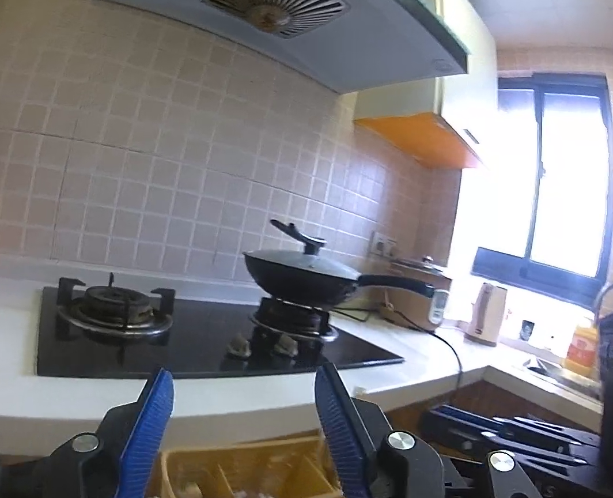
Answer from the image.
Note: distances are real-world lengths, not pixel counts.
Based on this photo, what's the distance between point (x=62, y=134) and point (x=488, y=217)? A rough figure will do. 1803 millimetres
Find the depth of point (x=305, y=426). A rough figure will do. 459 millimetres
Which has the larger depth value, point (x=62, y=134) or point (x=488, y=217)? Point (x=488, y=217)
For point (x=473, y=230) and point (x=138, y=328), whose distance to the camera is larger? Point (x=473, y=230)
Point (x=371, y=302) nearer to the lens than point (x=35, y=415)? No
